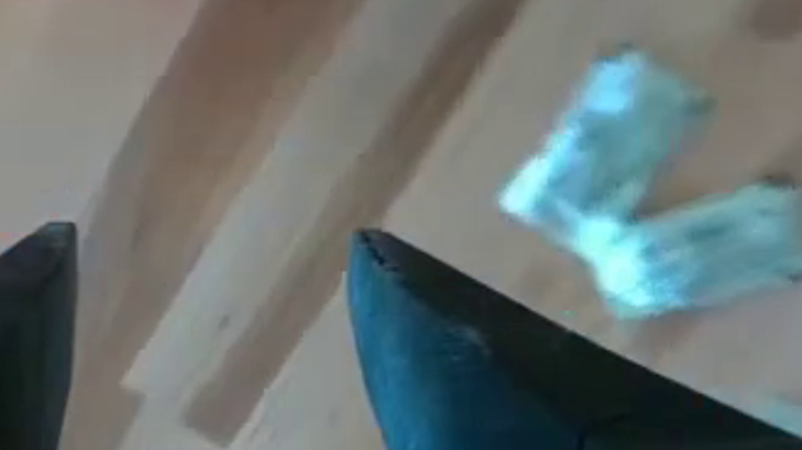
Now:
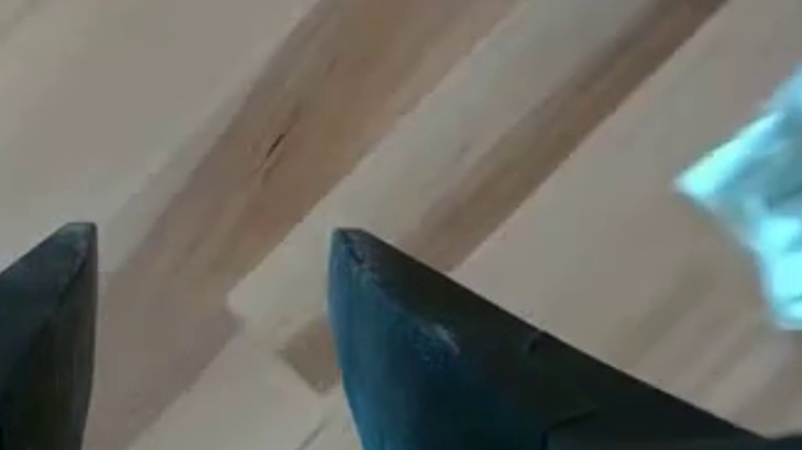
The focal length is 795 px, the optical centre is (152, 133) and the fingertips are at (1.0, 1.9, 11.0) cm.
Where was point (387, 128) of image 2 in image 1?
[229, 203]
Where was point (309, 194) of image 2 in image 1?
[174, 277]
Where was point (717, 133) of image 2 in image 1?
[524, 151]
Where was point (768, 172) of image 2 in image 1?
[577, 178]
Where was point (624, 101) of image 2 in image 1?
[434, 139]
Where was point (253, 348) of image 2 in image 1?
[156, 419]
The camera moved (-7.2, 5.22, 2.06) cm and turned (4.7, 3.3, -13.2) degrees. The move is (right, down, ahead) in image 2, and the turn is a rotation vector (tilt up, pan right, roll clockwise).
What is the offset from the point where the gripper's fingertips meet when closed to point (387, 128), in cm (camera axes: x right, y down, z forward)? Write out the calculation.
In image 1: (229, 203)
Lens distortion: small
Without the rotation = (229, 203) rotated by (-4.7, -3.3, 13.2) degrees = (158, 279)
Parallax in x = 158 - 387 = -229 px
Pixels from centre = 158 - 152 = 6 px
Depth = (focal length * move right - pixels from centre * move ahead) / parallax = (795 * (-7.2) - 6 * 2.06) / (-229) = (-5724 - 12.36) / (-229) = -5736.36 / (-229) = 25.0 cm
Right of the camera = (x - centre x) * depth / focal length = (387 - 152) * 25.0 / 795 = 7.4 cm
Down from the camera = (y - centre y) * depth / focal length = (128 - 133) * 25.0 / 795 = -0.2 cm
Offset = (right, down, depth) - fingertips = (7.4, -0.2, 25.0) - (1.0, 1.9, 11.0) = (6.4, -2.1, 14.0) cm
Would the fingertips close on that exact spot? no
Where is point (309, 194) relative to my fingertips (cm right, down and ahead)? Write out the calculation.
In image 1: (174, 277)
Lens distortion: small
Without the rotation = (174, 277) rotated by (-4.7, -3.3, 13.2) degrees = (87, 341)
Parallax in x = 87 - 309 = -222 px
Pixels from centre = 87 - 152 = -65 px
Depth = (focal length * move right - pixels from centre * move ahead) / parallax = (795 * (-7.2) - (-65) * 2.06) / (-222) = (-5724 - (-133.9)) / (-222) = -5590.1 / (-222) = 25.2 cm
Right of the camera = (x - centre x) * depth / focal length = (309 - 152) * 25.2 / 795 = 5.0 cm
Down from the camera = (y - centre y) * depth / focal length = (194 - 133) * 25.2 / 795 = 1.9 cm
Offset = (right, down, depth) - fingertips = (5.0, 1.9, 25.2) - (1.0, 1.9, 11.0) = (4.0, 0.0, 14.2) cm
Would the fingertips close on that exact spot? no
